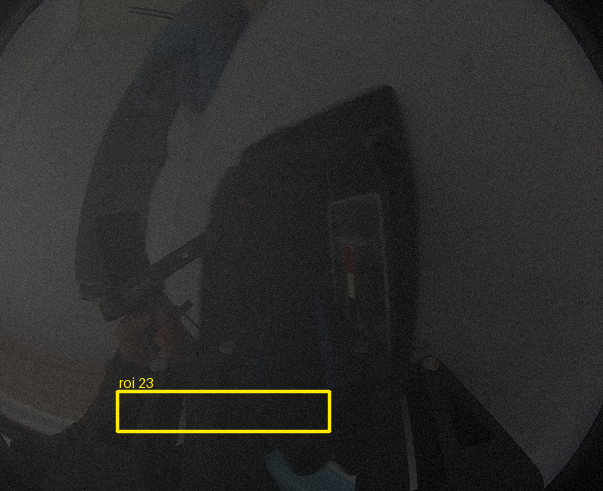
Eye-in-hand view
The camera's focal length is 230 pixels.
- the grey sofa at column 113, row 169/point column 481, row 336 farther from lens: The grey sofa at column 113, row 169
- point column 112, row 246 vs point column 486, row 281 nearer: Point column 486, row 281
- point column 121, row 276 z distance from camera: 20 centimeters
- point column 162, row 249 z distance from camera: 101 centimeters
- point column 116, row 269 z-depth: 20 centimeters
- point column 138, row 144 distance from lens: 136 centimeters
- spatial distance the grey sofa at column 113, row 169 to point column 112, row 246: 161 centimeters
